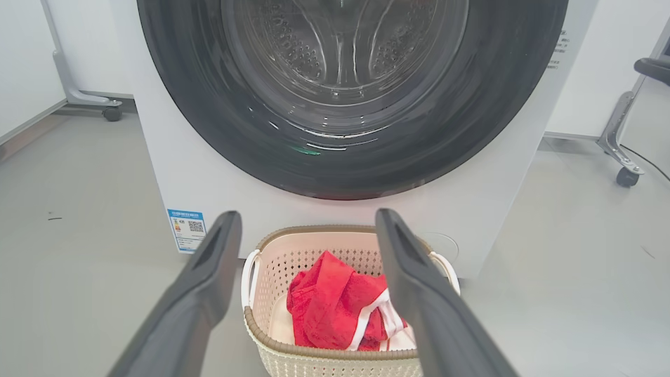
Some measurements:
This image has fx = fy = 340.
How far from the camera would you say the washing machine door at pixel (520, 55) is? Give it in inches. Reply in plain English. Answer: Along the camera's viewing axis, the washing machine door at pixel (520, 55) is 15.9 inches out.
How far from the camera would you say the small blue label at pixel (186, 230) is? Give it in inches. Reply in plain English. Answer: Along the camera's viewing axis, the small blue label at pixel (186, 230) is 24.8 inches out.
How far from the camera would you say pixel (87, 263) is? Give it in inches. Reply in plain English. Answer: Along the camera's viewing axis, pixel (87, 263) is 22.8 inches out.
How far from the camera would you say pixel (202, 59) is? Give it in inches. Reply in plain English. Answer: Along the camera's viewing axis, pixel (202, 59) is 17.0 inches out.
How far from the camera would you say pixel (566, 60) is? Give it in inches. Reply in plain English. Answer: Along the camera's viewing axis, pixel (566, 60) is 17.5 inches out.
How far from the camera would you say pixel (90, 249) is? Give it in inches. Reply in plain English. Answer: Along the camera's viewing axis, pixel (90, 249) is 23.8 inches out.
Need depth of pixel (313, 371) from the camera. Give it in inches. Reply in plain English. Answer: From the viewpoint of this photo, pixel (313, 371) is 17.8 inches away.
